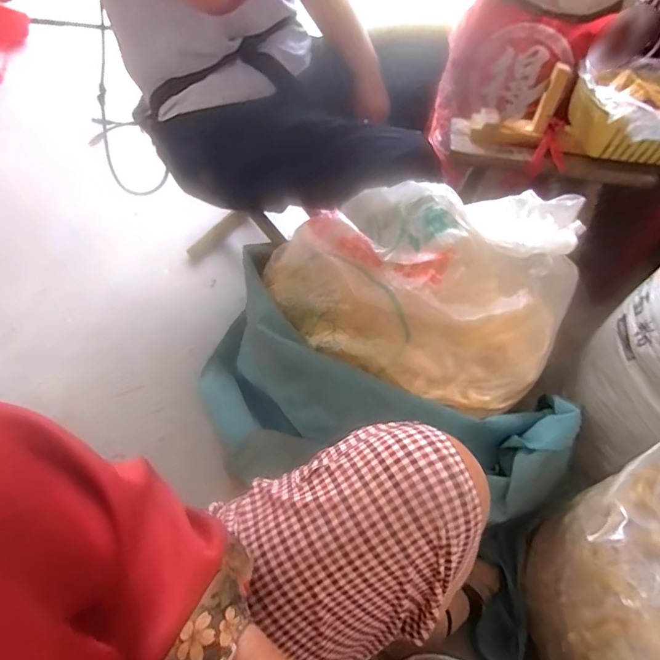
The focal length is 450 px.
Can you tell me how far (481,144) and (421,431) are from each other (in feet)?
2.157

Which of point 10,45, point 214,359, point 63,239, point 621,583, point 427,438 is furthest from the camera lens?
point 10,45

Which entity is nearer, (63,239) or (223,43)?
(223,43)

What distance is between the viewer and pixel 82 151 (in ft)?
4.396

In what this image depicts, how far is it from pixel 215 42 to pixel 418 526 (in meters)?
0.730

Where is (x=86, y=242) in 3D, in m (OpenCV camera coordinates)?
(-0.644, -0.230, 1.178)

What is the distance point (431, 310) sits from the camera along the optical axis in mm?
587

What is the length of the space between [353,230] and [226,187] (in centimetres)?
30.1

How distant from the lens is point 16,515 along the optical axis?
0.657 ft

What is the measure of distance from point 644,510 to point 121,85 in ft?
6.904

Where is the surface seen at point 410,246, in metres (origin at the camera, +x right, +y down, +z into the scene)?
(0.106, -0.110, 0.586)

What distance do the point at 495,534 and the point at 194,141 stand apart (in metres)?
0.786

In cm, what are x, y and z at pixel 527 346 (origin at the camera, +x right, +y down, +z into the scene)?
(28.6, 2.4, 64.3)

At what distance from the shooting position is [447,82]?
104.4 centimetres

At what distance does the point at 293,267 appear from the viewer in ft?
2.285

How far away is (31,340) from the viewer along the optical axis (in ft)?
3.183

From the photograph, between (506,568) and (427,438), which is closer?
(427,438)

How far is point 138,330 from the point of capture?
99.3 cm

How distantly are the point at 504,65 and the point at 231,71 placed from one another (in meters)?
0.552

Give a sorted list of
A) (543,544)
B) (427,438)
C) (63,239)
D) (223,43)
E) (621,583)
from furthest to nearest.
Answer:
(63,239) > (223,43) > (543,544) > (621,583) > (427,438)

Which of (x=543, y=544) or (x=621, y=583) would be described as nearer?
(x=621, y=583)

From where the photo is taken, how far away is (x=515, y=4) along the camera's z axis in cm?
83.1

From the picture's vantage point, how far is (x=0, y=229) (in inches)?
48.18
